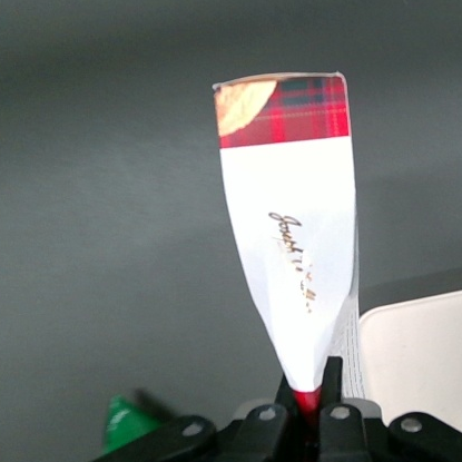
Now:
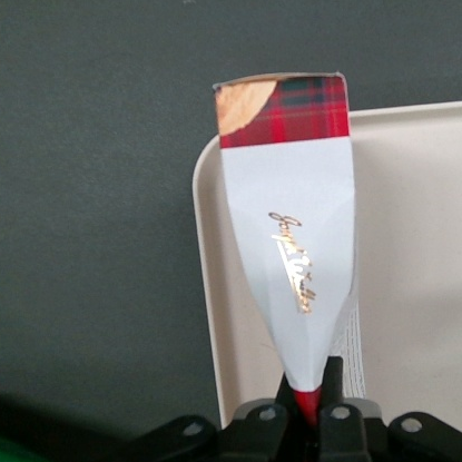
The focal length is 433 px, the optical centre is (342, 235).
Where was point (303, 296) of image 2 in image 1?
moved
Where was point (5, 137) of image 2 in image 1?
[250, 322]
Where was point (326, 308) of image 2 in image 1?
moved
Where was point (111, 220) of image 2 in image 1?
hidden
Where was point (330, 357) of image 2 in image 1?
on the gripper
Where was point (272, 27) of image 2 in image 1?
[391, 246]
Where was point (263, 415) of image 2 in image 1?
on the gripper
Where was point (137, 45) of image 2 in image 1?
hidden
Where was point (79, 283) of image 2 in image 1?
hidden
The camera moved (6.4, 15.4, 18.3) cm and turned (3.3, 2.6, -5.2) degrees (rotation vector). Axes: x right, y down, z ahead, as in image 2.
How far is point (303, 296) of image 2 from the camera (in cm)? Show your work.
Same point in image 1: it moved, so can't triangulate
Estimated depth ≈ 13.1 cm
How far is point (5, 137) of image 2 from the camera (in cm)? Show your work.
Same point in image 1: (250, 322)
Lens distortion: small
Without the rotation = (250, 322) rotated by (-3.3, -2.6, 5.2) degrees = (219, 340)
Parallax in x = 219 - 5 = 214 px
Pixels from centre = 219 - 342 = -123 px
Depth = (focal length × move right - pixels from centre × move ahead) / parallax = (433 × 6.4 - (-123) × 18.3) / 214 = (2771.2 - (-2250.9)) / 214 = 5022.1 / 214 = 23.5 cm
